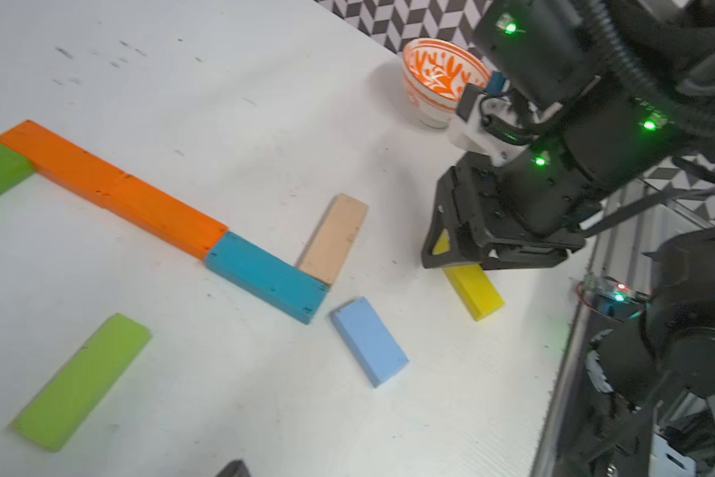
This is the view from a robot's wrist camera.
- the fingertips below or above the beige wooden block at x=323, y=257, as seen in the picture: below
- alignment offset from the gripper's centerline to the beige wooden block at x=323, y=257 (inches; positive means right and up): [-1.9, -2.7]
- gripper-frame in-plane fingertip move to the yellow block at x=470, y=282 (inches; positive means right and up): [+3.0, -3.9]
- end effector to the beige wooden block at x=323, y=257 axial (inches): 8.8
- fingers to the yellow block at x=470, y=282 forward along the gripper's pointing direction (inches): 9.4
